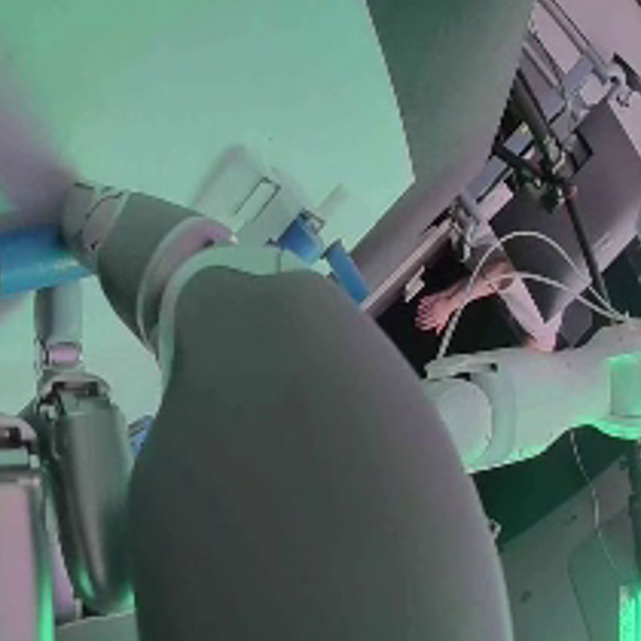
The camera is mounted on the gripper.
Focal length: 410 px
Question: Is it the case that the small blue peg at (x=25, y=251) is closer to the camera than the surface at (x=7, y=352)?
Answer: Yep.

